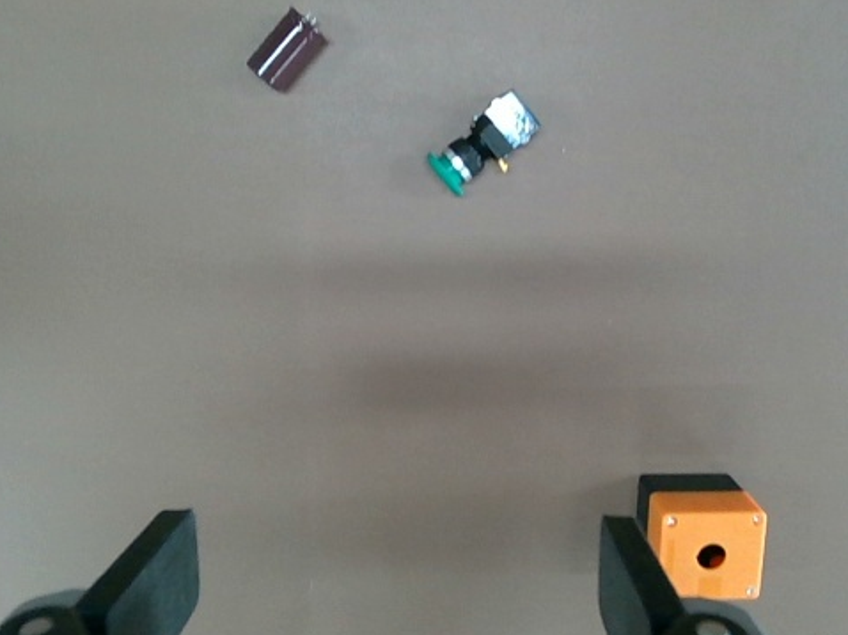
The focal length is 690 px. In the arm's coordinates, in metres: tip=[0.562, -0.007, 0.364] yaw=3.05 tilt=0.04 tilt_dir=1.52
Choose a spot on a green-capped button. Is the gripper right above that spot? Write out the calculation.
Green-capped button: pixel (481, 149)
Where the gripper would land: (430, 282)
Gap right in the picture ≈ 0.038 m
Gap up in the picture ≈ 0.098 m
Picture right, in the arm's axes = (cos(yaw), sin(yaw)) = (cos(3.05), sin(3.05)) = (-0.996, 0.091)
Picture up, in the arm's axes = (-sin(yaw), cos(yaw)) = (-0.091, -0.996)
Move = gap right × picture right + gap up × picture up = 0.038 × (-0.996, 0.091) + 0.098 × (-0.091, -0.996) = (-0.047, -0.094) m
New position = tip + move = (0.562, -0.007) + (-0.047, -0.094) = (0.515, -0.101) m
Distance to move = √((-0.047)² + (-0.094)²) = 0.105 m
Lined up (within 0.02 m)? 0.105 ≥ 0.02, so no
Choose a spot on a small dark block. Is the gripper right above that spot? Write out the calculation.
Small dark block: pixel (286, 48)
Where the gripper would land: (430, 282)
Gap right in the picture ≈ -0.096 m
Gap up in the picture ≈ 0.168 m
Picture right, in the arm's axes = (cos(yaw), sin(yaw)) = (cos(3.05), sin(3.05)) = (-0.996, 0.091)
Picture up, in the arm's axes = (-sin(yaw), cos(yaw)) = (-0.091, -0.996)
Move = gap right × picture right + gap up × picture up = -0.096 × (-0.996, 0.091) + 0.168 × (-0.091, -0.996) = (0.080, -0.176) m
New position = tip + move = (0.562, -0.007) + (0.080, -0.176) = (0.642, -0.183) m
Distance to move = √(0.080² + (-0.176)²) = 0.193 m
Lined up (within 0.02 m)? 0.193 ≥ 0.02, so no
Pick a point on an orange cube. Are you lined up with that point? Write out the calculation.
Orange cube: pixel (703, 534)
Where the gripper would land: (430, 282)
Gap right in the picture ≈ 0.200 m
Gap up in the picture ≈ -0.184 m
Picture right, in the arm's axes = (cos(yaw), sin(yaw)) = (cos(3.05), sin(3.05)) = (-0.996, 0.091)
Picture up, in the arm's axes = (-sin(yaw), cos(yaw)) = (-0.091, -0.996)
Move = gap right × picture right + gap up × picture up = 0.200 × (-0.996, 0.091) + (-0.184) × (-0.091, -0.996) = (-0.182, 0.201) m
New position = tip + move = (0.562, -0.007) + (-0.182, 0.201) = (0.380, 0.194) m
Distance to move = √((-0.182)² + 0.201²) = 0.271 m
Lined up (within 0.02 m)? 0.271 ≥ 0.02, so no
